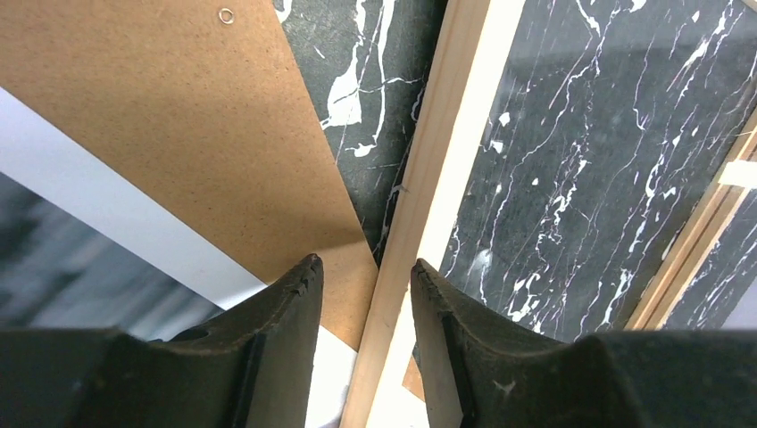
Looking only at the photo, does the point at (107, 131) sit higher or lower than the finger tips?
higher

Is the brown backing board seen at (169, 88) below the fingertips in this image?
no

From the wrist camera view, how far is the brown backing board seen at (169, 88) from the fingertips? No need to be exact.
9 cm

